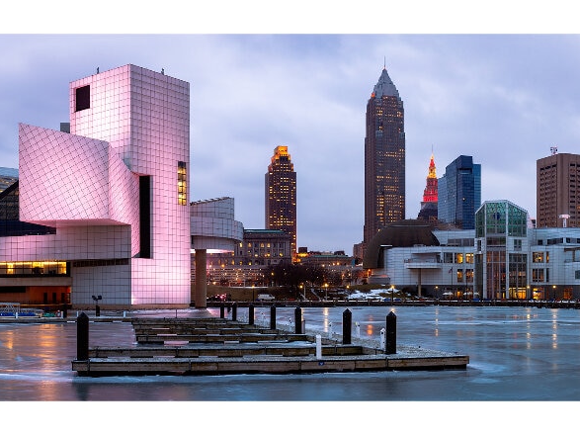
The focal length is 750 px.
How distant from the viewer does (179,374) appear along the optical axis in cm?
2457

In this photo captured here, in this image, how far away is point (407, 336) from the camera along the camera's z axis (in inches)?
1732

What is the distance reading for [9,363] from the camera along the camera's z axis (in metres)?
28.1

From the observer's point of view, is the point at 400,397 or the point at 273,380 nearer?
the point at 400,397

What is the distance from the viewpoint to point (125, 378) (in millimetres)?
23635

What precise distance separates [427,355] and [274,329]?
17.7 meters

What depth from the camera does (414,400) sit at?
1923 centimetres

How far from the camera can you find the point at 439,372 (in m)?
25.4

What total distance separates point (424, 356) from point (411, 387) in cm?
492

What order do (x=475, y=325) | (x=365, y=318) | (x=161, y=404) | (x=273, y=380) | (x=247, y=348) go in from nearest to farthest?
(x=161, y=404) → (x=273, y=380) → (x=247, y=348) → (x=475, y=325) → (x=365, y=318)

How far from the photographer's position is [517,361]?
29.7 metres

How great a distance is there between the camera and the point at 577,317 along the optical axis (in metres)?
78.4

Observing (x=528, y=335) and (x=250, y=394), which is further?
(x=528, y=335)

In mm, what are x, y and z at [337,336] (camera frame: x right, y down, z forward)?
(2296, 5768, 36464)

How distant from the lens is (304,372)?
2508cm

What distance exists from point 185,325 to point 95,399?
96.9ft

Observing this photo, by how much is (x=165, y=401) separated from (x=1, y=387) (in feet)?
18.3

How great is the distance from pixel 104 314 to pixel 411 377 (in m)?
60.6

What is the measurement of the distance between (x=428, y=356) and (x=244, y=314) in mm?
53487

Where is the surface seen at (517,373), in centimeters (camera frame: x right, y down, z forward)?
(776, 532, 2570)

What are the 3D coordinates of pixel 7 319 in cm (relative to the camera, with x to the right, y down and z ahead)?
(-2429, 880, 6480)

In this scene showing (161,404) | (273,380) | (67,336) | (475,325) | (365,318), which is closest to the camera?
(161,404)
